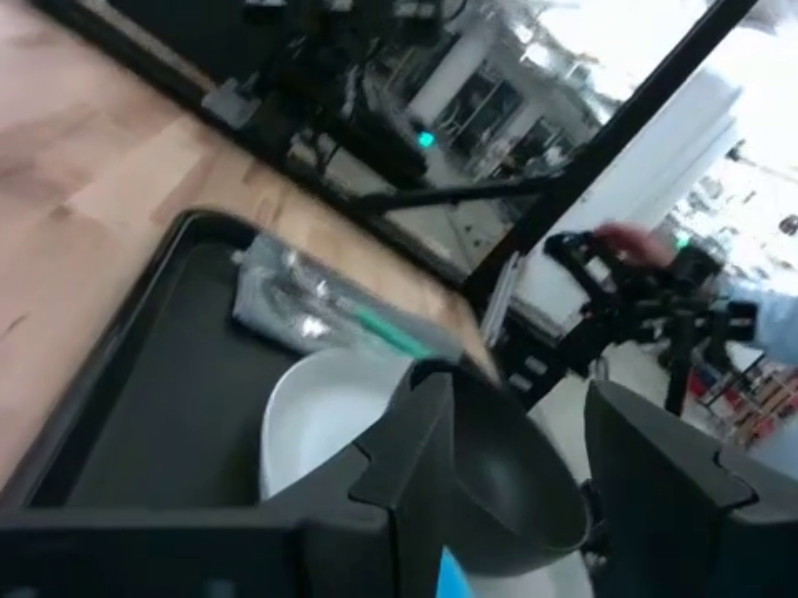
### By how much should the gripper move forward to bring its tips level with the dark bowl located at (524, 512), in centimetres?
21.6 centimetres

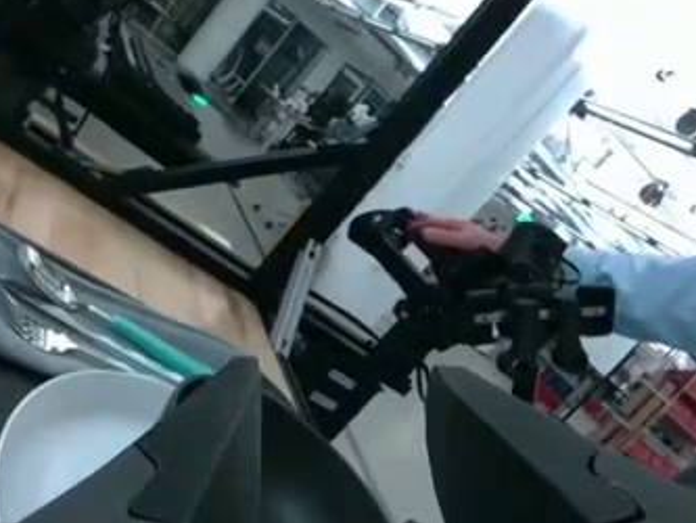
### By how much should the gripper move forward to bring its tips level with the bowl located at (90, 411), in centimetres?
22.6 centimetres

